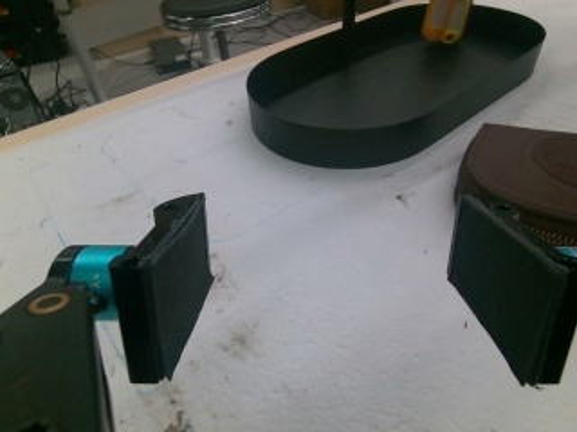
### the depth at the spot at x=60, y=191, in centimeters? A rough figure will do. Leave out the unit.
27

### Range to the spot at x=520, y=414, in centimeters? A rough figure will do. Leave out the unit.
14

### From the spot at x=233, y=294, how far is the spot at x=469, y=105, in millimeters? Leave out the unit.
219

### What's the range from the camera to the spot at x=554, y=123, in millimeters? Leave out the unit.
283

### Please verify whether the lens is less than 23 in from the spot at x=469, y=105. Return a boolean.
true

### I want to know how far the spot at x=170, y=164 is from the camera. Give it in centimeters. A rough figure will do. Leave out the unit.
28

